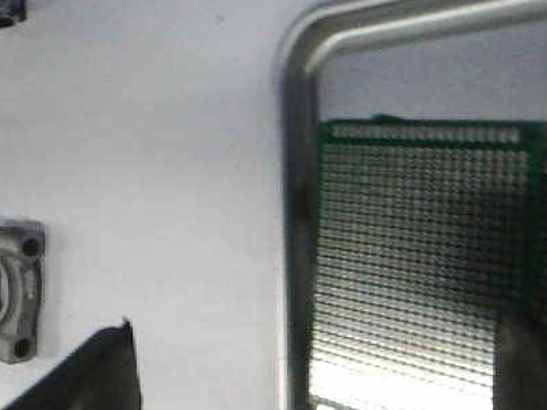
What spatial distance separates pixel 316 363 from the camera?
0.185m

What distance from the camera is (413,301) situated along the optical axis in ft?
0.546

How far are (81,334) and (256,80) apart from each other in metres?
0.124

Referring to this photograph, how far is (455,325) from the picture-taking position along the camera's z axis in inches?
6.28

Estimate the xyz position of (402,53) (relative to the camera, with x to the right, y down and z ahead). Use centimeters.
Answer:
(3.3, -3.9, 16.9)

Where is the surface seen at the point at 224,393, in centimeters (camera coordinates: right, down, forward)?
(-1.5, 5.9, 21.3)

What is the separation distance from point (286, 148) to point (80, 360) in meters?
0.099

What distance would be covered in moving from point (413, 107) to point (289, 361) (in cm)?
7.7

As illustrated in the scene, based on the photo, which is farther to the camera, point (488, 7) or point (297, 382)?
point (297, 382)

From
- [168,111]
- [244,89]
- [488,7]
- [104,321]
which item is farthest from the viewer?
[104,321]

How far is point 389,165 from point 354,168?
11 mm

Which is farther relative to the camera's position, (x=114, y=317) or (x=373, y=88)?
(x=114, y=317)

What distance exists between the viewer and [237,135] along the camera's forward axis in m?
0.209

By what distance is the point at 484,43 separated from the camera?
155 millimetres

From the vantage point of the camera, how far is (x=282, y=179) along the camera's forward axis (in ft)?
0.612

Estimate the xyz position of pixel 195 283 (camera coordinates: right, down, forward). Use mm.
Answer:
(-25, 26, 221)

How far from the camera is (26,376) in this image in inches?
11.18

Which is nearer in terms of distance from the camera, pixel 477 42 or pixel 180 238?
pixel 477 42

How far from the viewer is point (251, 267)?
0.673 ft

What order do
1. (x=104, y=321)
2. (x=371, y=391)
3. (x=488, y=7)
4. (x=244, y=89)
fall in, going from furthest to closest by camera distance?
(x=104, y=321), (x=244, y=89), (x=371, y=391), (x=488, y=7)

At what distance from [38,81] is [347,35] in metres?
0.155

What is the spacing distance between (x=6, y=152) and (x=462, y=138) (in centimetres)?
21.2

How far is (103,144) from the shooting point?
0.252 meters
